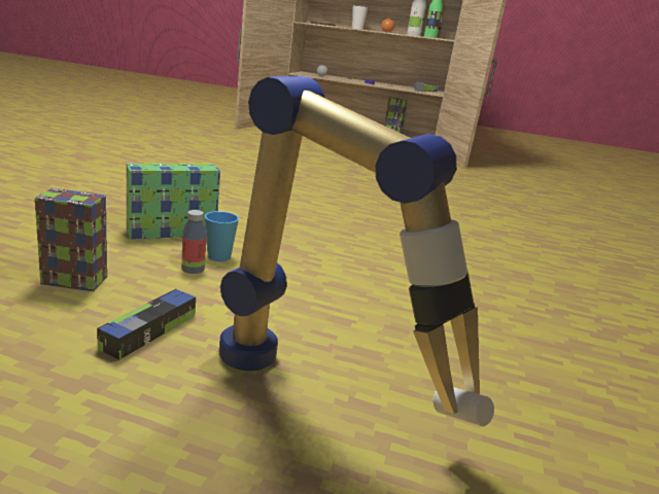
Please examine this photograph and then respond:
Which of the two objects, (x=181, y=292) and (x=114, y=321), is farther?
(x=181, y=292)

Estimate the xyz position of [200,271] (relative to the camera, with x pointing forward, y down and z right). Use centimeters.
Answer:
(112.5, 5.0, -26.8)

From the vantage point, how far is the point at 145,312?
87.8cm

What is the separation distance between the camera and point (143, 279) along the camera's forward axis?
3.494 feet

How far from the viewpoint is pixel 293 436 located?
720mm

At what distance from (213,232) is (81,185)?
62.0cm

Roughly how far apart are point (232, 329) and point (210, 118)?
2.10 metres

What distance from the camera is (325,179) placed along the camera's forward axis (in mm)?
1952

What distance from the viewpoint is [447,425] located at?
2.593ft

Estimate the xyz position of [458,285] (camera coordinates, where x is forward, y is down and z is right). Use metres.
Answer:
(0.664, 0.046, 0.152)

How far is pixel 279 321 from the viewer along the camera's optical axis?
990mm

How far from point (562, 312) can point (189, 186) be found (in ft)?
2.81

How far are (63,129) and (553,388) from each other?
2.02 metres

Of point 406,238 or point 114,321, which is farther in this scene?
point 114,321

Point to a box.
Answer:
[168,197]

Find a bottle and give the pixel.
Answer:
[194,243]

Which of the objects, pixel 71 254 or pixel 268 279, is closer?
pixel 268 279

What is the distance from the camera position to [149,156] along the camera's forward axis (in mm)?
1931

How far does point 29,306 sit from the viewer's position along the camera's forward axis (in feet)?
3.00
